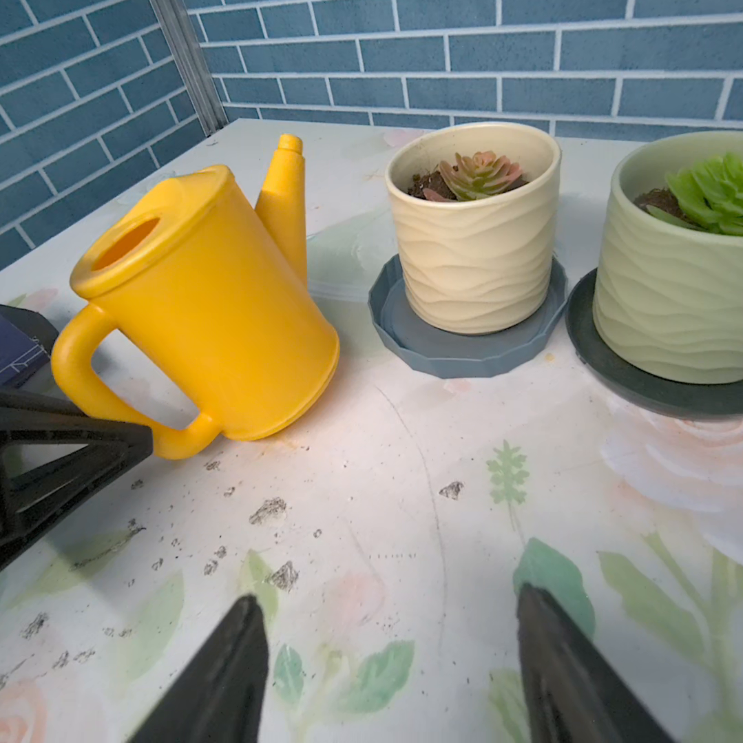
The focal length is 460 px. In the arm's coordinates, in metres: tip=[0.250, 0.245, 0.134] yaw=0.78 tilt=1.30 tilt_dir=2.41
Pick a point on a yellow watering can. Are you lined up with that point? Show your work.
Yellow watering can: pixel (191, 276)
Where the gripper would land if lowered straight down: (447, 742)
Offset right in the image ≈ -0.091 m
Offset up in the image ≈ 0.141 m
Image right, in the arm's axes = (cos(yaw), sin(yaw)) = (cos(0.78), sin(0.78)) = (0.711, 0.703)
Image up, in the arm's axes = (-sin(yaw), cos(yaw)) = (-0.703, 0.711)
Move = offset right * image right + offset up * image up = -0.091 * (0.711, 0.703) + 0.141 * (-0.703, 0.711) = (-0.164, 0.036) m
Target = tip + move = (0.250, 0.245) + (-0.164, 0.036) = (0.086, 0.281) m
Distance to move = sqrt((-0.164)^2 + 0.036^2) = 0.168 m
Lined up (within 0.02 m)? 0.168 >= 0.02, so no
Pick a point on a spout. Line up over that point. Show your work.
Spout: pixel (279, 207)
Where the gripper would land if lowered straight down: (447, 742)
Offset right in the image ≈ -0.066 m
Offset up in the image ≈ 0.214 m
Image right, in the arm's axes = (cos(yaw), sin(yaw)) = (cos(0.78), sin(0.78)) = (0.711, 0.703)
Image up, in the arm's axes = (-sin(yaw), cos(yaw)) = (-0.703, 0.711)
Move = offset right * image right + offset up * image up = -0.066 * (0.711, 0.703) + 0.214 * (-0.703, 0.711) = (-0.197, 0.106) m
Target = tip + move = (0.250, 0.245) + (-0.197, 0.106) = (0.053, 0.351) m
Distance to move = sqrt((-0.197)^2 + 0.106^2) = 0.224 m
Lined up before moving (within 0.02 m)? 0.224 >= 0.02, so no
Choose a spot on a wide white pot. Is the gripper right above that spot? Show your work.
Wide white pot: pixel (476, 248)
Where the gripper would land if lowered straight down: (447, 742)
Offset right in the image ≈ 0.044 m
Offset up in the image ≈ 0.198 m
Image right, in the arm's axes = (cos(yaw), sin(yaw)) = (cos(0.78), sin(0.78)) = (0.711, 0.703)
Image up, in the arm's axes = (-sin(yaw), cos(yaw)) = (-0.703, 0.711)
Move = offset right * image right + offset up * image up = 0.044 * (0.711, 0.703) + 0.198 * (-0.703, 0.711) = (-0.108, 0.172) m
Target = tip + move = (0.250, 0.245) + (-0.108, 0.172) = (0.142, 0.417) m
Distance to move = sqrt((-0.108)^2 + 0.172^2) = 0.203 m
Lined up (within 0.02 m)? 0.203 >= 0.02, so no
